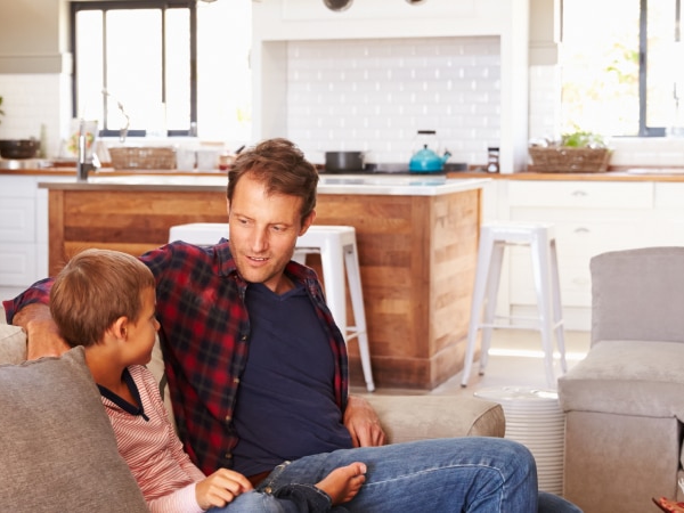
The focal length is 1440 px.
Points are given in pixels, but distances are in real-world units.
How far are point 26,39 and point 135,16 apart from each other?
2.27 feet

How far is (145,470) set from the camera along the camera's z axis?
2.10 meters

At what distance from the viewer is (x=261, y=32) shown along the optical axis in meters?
7.95

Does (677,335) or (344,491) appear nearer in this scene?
(344,491)

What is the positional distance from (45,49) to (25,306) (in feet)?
22.4

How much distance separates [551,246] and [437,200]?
0.68 m

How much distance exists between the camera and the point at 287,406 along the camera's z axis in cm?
241

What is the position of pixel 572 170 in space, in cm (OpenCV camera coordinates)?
(117, -44, 746)

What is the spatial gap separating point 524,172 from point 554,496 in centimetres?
517

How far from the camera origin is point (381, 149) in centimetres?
837

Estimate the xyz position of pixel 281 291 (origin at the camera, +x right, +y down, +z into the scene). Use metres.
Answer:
(-0.11, 0.06, 2.50)

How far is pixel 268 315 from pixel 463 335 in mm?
3818

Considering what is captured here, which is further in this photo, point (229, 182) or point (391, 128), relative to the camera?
point (391, 128)

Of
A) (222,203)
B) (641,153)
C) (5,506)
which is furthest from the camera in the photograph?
(641,153)

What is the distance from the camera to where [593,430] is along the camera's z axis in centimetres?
328

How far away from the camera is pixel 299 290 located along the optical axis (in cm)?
251

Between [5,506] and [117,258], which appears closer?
[5,506]

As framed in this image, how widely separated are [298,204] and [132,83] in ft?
22.7

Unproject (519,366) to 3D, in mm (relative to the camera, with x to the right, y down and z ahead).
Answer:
(755, 471, 6247)

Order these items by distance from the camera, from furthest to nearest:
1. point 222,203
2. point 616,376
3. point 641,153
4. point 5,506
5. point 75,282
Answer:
1. point 641,153
2. point 222,203
3. point 616,376
4. point 75,282
5. point 5,506

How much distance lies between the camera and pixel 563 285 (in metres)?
7.32

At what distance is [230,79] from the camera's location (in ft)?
29.0

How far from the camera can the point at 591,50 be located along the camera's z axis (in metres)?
8.13
